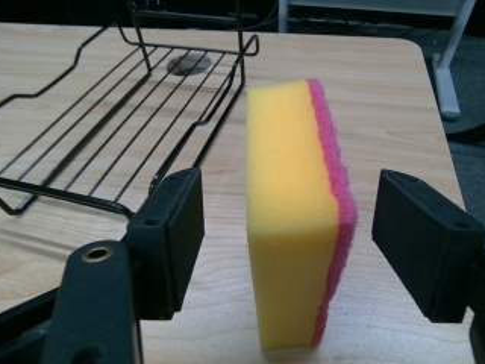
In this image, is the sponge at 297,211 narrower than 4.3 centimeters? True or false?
true
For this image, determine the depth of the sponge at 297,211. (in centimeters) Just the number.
8.7
